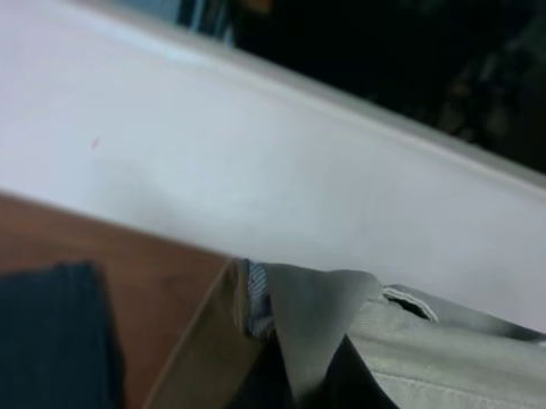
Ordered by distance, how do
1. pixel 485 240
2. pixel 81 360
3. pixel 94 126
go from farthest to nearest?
1. pixel 485 240
2. pixel 94 126
3. pixel 81 360

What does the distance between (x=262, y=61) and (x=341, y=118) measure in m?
0.152

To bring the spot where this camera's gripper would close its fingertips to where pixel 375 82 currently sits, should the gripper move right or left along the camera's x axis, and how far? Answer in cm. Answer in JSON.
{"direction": "right", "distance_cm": 17.7}

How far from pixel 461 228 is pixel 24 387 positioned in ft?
2.299

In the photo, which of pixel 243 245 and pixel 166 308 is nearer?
pixel 166 308

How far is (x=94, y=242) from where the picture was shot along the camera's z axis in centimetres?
69.7

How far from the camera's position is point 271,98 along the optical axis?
22.33 inches

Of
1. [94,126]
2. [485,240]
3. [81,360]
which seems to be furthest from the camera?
[485,240]

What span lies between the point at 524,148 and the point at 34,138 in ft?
2.959

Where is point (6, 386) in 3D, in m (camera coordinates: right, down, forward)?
(-0.297, 0.204, 0.439)

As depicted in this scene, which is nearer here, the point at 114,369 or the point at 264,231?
the point at 114,369

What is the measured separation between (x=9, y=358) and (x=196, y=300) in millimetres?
271

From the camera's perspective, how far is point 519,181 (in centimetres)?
61.8

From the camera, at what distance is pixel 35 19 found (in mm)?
530

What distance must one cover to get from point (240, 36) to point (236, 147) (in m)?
0.187

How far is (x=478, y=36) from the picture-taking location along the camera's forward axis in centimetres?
59.4

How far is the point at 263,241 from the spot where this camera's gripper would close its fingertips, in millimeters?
634

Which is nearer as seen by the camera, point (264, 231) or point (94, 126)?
point (94, 126)

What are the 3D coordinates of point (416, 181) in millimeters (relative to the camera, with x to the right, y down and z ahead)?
(252, -41, 626)

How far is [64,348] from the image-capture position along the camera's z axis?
0.489 meters

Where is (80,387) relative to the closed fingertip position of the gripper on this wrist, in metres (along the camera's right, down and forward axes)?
(-0.235, 0.184, 0.361)

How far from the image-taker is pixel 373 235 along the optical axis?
699 mm

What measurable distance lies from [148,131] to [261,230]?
262mm

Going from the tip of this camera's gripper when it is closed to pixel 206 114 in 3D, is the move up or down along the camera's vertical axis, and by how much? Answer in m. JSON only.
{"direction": "up", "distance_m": 0.175}

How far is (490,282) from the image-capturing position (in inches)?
29.52

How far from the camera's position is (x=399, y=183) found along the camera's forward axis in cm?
63.1

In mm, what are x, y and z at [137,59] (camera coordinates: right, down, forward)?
(-194, -209, 550)
